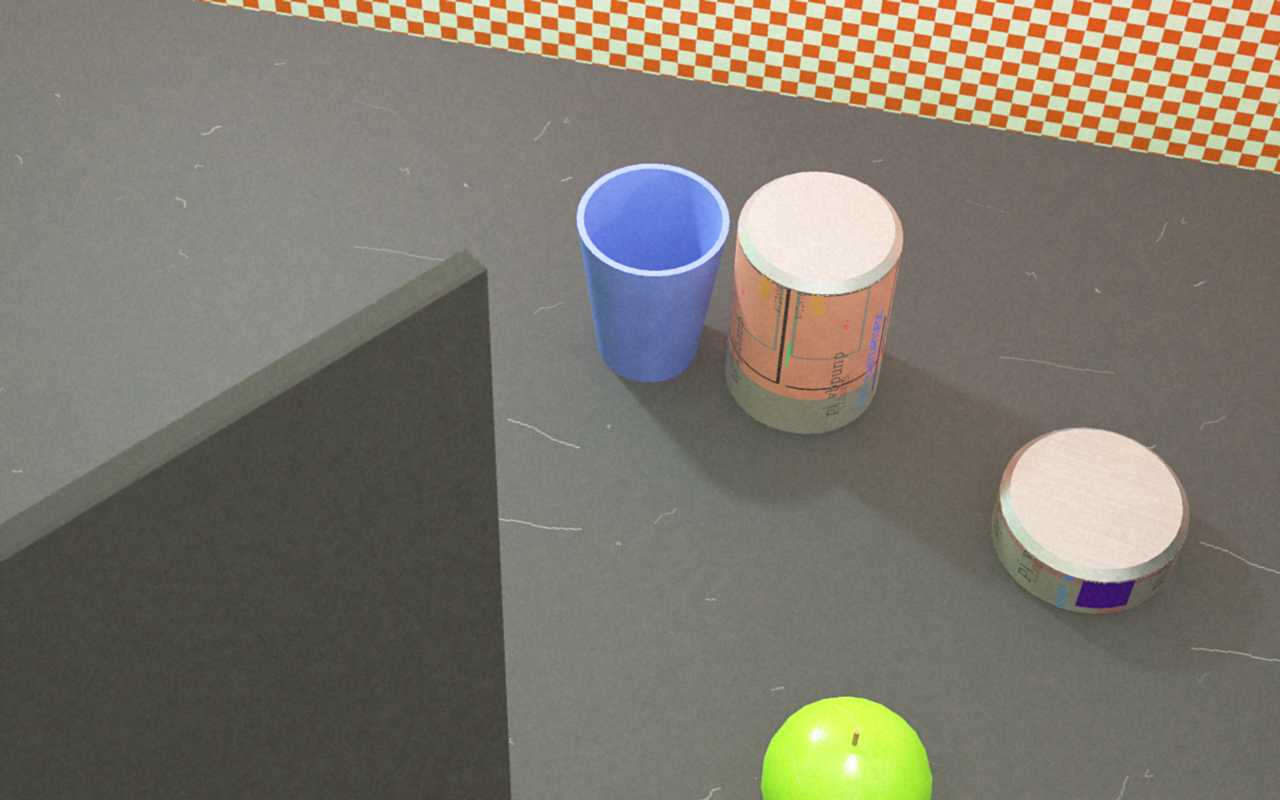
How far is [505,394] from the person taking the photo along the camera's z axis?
1042 mm

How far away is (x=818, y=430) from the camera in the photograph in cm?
102.4

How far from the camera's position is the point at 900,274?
1096 mm

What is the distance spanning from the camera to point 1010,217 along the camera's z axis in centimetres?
112.2

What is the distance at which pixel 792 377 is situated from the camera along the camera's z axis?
994 mm

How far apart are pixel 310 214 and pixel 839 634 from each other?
35.8cm

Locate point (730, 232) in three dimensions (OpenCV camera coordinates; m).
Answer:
(0.047, -0.086, 1.110)

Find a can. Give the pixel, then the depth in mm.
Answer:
(811,301), 950 mm

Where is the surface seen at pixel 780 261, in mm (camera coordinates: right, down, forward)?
(62, -61, 952)

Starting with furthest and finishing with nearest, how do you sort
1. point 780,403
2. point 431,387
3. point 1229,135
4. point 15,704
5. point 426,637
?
point 1229,135, point 780,403, point 426,637, point 431,387, point 15,704

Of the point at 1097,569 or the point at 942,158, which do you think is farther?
the point at 942,158

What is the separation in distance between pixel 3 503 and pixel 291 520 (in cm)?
55.4

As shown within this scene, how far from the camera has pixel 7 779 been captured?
1.553ft

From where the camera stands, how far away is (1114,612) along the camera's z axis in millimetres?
968

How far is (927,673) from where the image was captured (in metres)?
0.95

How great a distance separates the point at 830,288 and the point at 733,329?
0.08 metres

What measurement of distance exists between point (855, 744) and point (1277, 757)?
0.20 m

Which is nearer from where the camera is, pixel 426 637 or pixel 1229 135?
pixel 426 637
